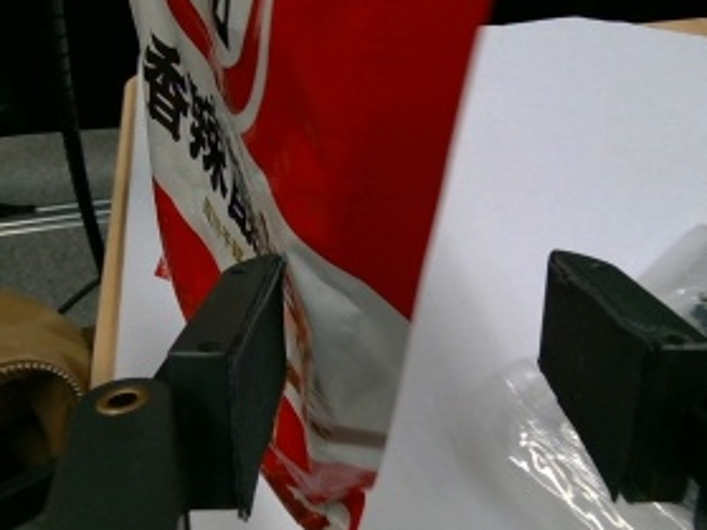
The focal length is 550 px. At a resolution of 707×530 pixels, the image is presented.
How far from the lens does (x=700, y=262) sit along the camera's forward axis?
0.876 feet

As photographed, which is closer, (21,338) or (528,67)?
(21,338)

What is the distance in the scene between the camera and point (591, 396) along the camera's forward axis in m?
0.082

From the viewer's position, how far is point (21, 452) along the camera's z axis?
245 mm

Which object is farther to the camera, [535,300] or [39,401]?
[535,300]

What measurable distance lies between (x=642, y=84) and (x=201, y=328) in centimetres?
45.3

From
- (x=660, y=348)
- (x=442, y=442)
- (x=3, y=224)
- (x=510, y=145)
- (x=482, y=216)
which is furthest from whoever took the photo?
(x=3, y=224)

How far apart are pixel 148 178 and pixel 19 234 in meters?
1.132

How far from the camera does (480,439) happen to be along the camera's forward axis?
0.219 metres

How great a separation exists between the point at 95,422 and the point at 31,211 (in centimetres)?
146.0

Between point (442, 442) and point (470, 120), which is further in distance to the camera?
point (470, 120)

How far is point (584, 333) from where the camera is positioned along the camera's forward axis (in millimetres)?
84

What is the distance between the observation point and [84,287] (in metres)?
1.169

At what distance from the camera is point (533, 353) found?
0.247m

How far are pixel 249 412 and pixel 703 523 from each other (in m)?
0.059

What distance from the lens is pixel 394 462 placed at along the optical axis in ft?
0.698

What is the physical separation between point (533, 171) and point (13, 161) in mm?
1495

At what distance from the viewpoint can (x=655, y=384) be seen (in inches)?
2.71

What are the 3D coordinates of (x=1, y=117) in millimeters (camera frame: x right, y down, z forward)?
(-231, -97, 364)

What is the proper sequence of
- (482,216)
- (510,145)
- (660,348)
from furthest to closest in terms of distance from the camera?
(510,145), (482,216), (660,348)

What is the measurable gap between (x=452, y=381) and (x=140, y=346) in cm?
14.1

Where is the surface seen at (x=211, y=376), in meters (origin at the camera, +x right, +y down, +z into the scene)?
(-0.017, 0.014, 0.068)

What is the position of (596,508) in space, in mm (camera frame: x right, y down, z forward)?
(84, 84, 189)
